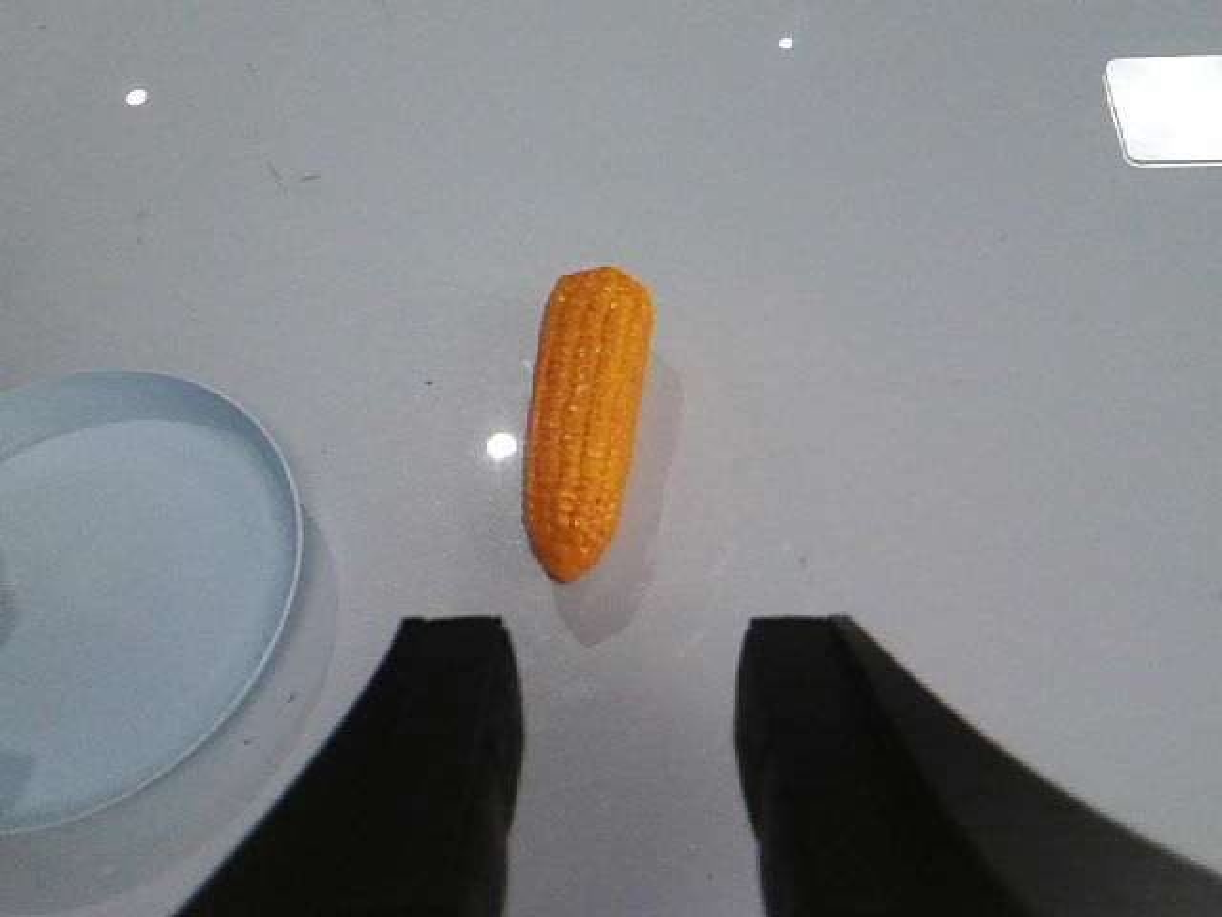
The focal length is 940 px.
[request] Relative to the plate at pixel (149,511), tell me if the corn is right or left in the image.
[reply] right
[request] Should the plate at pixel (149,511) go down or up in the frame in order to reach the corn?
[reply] up
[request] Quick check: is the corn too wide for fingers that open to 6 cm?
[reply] no
